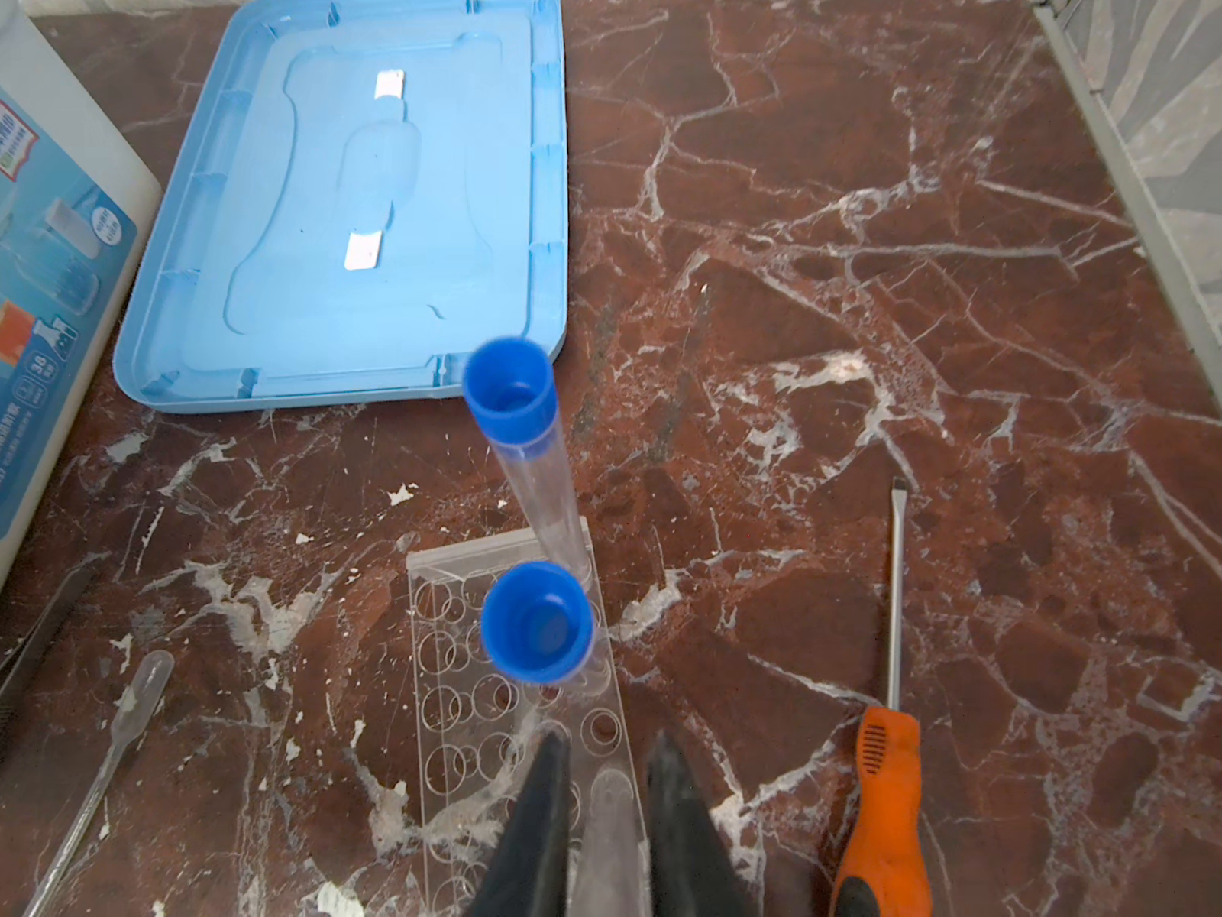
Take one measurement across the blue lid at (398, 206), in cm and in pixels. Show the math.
Physical span ≈ 24.8 cm
Edge pixels: (162, 206), (565, 206)
Apparent span = 565 − 162 = 403 px
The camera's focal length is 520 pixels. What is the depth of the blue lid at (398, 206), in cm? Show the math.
Distance = focal length × physical span ÷ apparent span = 520 × 24.8 ÷ 403 = 32.0 cm
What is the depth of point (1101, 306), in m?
0.278
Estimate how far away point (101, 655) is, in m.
0.239
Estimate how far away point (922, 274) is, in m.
0.291
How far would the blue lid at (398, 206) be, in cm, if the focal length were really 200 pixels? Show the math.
Distance = focal length × physical span ÷ apparent span = 200 × 24.8 ÷ 403 = 12.3 cm
